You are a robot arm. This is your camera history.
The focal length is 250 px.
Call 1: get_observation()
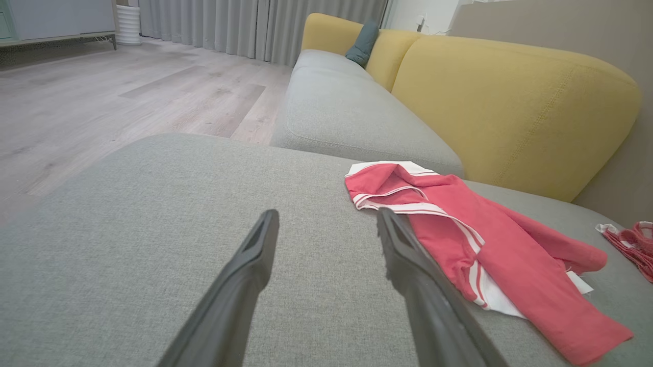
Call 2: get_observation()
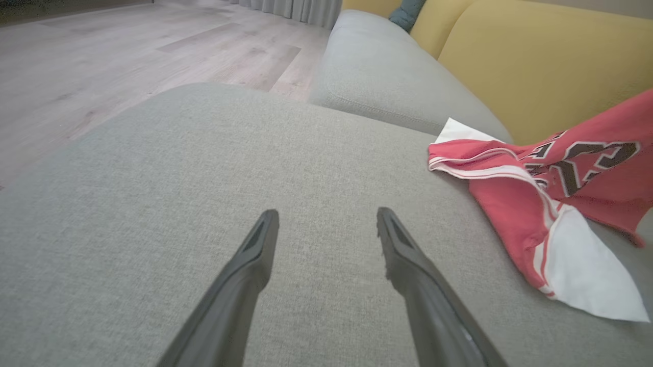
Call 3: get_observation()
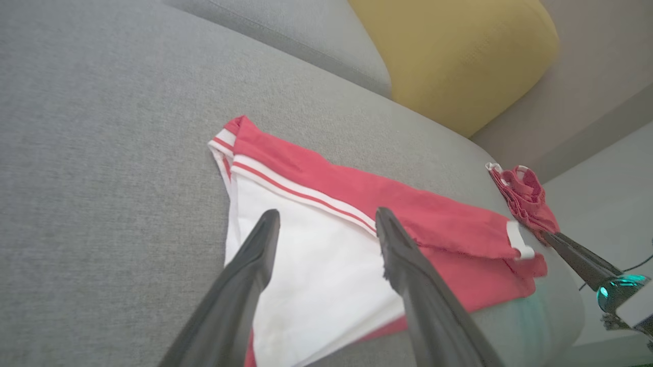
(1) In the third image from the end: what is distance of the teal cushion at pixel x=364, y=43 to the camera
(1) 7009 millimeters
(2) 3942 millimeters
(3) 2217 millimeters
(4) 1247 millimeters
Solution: 3
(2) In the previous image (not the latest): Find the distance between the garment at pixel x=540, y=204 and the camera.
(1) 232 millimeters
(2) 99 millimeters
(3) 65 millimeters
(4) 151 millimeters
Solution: 1
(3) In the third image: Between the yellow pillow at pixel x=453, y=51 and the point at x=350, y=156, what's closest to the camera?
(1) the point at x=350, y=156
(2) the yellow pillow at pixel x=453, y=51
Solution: 1
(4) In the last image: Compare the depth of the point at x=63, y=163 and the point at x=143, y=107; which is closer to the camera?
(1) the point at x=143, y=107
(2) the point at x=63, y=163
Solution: 2
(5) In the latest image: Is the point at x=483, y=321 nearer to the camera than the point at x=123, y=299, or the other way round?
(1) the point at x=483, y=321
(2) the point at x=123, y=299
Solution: 2
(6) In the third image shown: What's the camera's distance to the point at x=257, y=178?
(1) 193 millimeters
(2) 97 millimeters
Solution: 1
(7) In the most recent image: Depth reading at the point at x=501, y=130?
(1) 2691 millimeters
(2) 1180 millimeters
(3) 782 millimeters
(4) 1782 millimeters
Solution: 3
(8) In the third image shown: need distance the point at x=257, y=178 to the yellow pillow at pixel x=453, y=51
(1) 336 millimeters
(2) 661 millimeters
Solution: 2
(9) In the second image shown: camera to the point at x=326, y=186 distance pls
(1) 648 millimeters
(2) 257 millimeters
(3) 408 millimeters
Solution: 2
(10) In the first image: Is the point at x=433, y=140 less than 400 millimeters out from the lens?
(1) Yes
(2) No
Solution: 2
